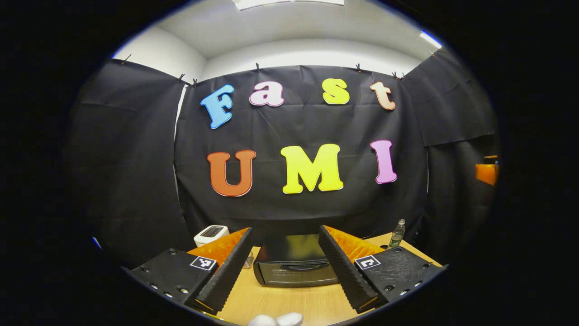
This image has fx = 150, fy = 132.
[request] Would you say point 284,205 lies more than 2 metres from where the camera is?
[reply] Nope.
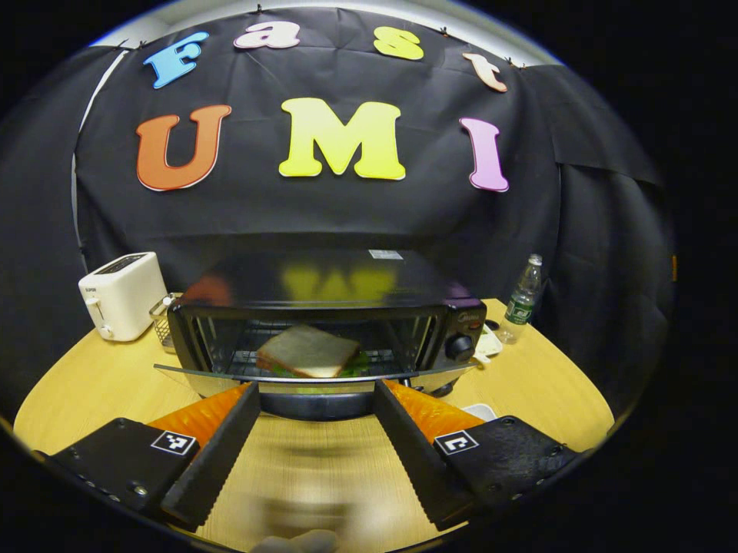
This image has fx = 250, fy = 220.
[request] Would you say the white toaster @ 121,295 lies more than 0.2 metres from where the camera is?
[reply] Yep.
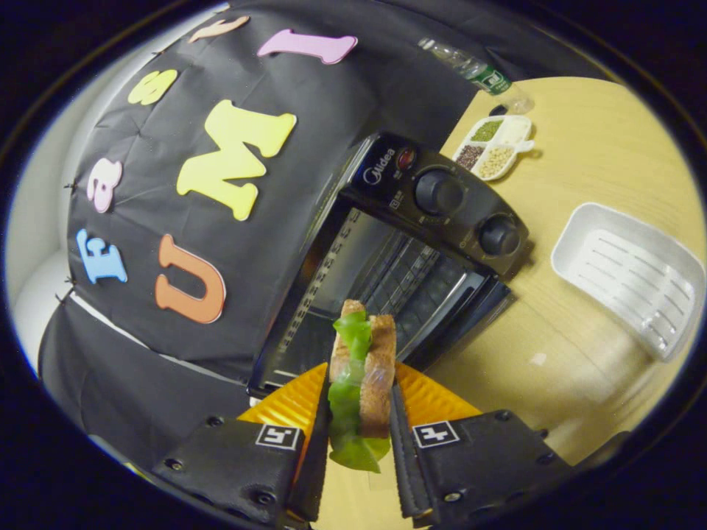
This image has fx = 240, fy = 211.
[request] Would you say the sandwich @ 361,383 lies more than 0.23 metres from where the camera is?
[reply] Nope.
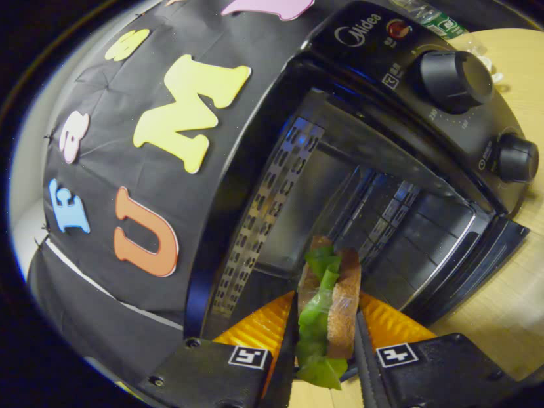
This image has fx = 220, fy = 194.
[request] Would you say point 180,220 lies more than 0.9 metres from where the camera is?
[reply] Nope.
